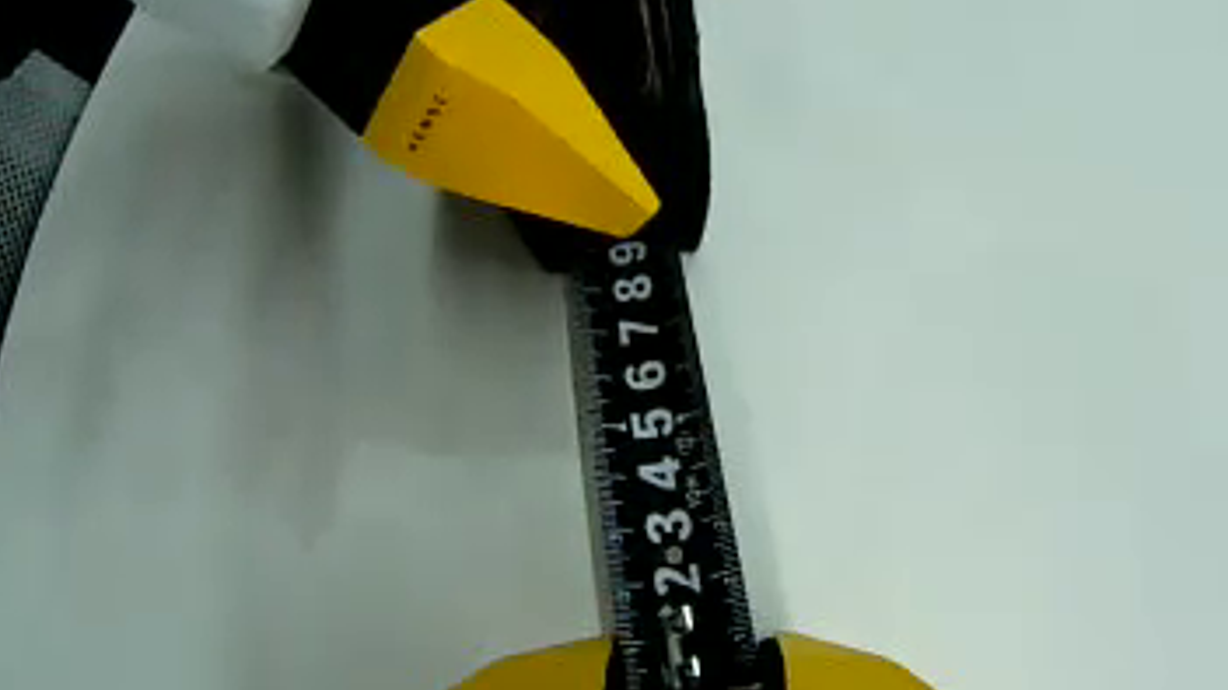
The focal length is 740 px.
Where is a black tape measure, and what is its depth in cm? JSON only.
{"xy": [680, 625], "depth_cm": 10.9}
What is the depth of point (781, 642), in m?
0.100
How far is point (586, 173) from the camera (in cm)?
11.7
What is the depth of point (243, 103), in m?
0.217
